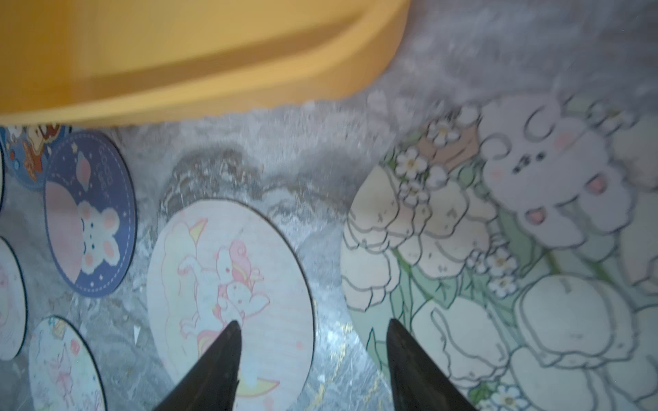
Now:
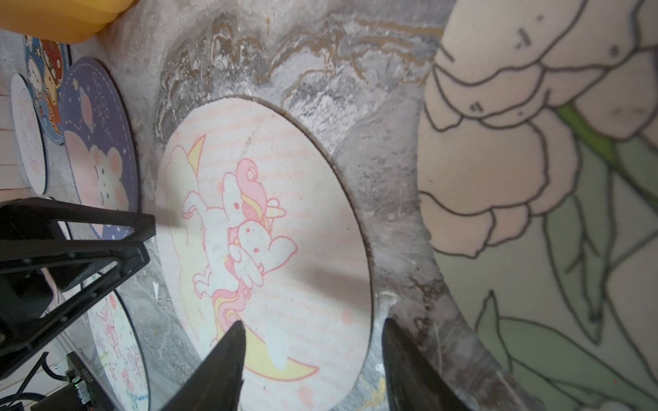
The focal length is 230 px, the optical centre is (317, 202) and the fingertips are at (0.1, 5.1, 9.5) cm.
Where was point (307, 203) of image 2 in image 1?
[278, 274]
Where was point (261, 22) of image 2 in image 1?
[258, 164]
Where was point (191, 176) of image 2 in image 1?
[191, 244]
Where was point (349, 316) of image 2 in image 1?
[301, 345]
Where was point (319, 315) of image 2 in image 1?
[282, 345]
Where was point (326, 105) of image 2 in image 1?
[294, 221]
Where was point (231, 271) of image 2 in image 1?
[217, 316]
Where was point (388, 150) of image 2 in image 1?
[327, 251]
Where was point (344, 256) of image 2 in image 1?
[299, 307]
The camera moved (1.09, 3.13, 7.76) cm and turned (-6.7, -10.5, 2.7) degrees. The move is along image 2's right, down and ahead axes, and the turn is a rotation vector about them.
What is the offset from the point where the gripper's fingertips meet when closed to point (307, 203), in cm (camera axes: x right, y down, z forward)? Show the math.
Same point in image 1: (278, 274)
Lens distortion: small, but non-square pixels can throw off triangulation
Depth by eye ≈ 11.0 cm
Right of the camera = (x - centre x) * depth / focal length = (307 - 317) * 11.0 / 230 = -0.5 cm
Down from the camera = (y - centre y) * depth / focal length = (203 - 202) * 11.0 / 230 = 0.0 cm
Offset = (right, down, depth) - fingertips = (-0.5, 0.0, 11.0) - (0.1, 5.1, 9.5) = (-0.6, -5.1, 1.5) cm
Between the fingers? no
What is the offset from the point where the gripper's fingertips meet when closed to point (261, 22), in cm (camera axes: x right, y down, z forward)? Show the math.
Same point in image 1: (258, 164)
Lens distortion: small
With the camera's turn undone = (258, 164) rotated by (6.7, 10.5, -2.7) degrees = (298, 139)
Shift in y = 139 - 22 = 117 px
Pixels from centre = 139 - 202 = -63 px
Depth = (focal length * move down - pixels from centre * move ahead) / shift = (230 * 3.13 - (-63) * 7.76) / 117 = (719.9 - (-488.88)) / 117 = 1208.78 / 117 = 10.3 cm
Right of the camera ≈ -2.5 cm
Down from the camera ≈ -7.5 cm
Offset = (right, down, depth) - fingertips = (-2.5, -7.5, 10.3) - (0.1, 5.1, 9.5) = (-2.6, -12.6, 0.8) cm
Between the fingers? no
